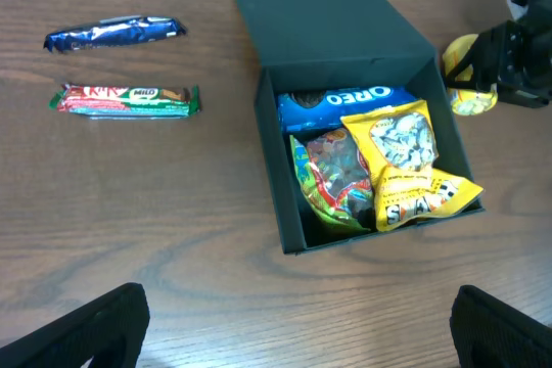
Q1. If the image were flipped left-to-right, on which side of the blue Oreo packet @ 311,110 would the green packet @ 100,102 be, left or right?
A: left
B: right
A1. B

Q2. In photo terms, if a rope tied to the green packet @ 100,102 is pulled leftwards, does the green packet @ 100,102 move toward the centre or away from the centre?
A: away from the centre
B: toward the centre
A2. A

Q3. Moving your eyes upward from the bottom of the picture, which do you hit first: the dark-blue glossy plastic snack packet @ 134,30 or the blue Oreo packet @ 311,110?
A: the blue Oreo packet
B: the dark-blue glossy plastic snack packet
A3. A

Q4. To slide the blue Oreo packet @ 311,110 away from the dark-blue glossy plastic snack packet @ 134,30, which way should I push it, right or left, from the camera's view?
A: left
B: right
A4. B

Q5. If a plan requires the dark-blue glossy plastic snack packet @ 134,30 to be right of the gripper in the camera view, is that requirement met?
A: no
B: yes
A5. A

